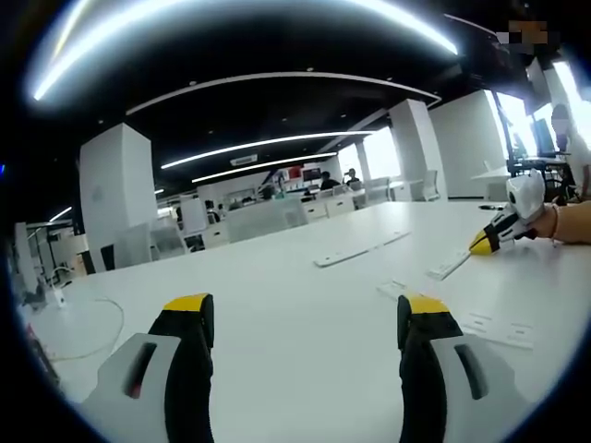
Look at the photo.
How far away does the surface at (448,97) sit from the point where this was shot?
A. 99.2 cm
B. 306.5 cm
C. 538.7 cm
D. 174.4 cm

B.

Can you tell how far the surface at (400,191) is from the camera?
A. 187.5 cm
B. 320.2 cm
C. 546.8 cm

B.

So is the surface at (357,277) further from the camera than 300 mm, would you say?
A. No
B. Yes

B.

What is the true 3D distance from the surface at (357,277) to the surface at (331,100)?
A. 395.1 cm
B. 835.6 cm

A.

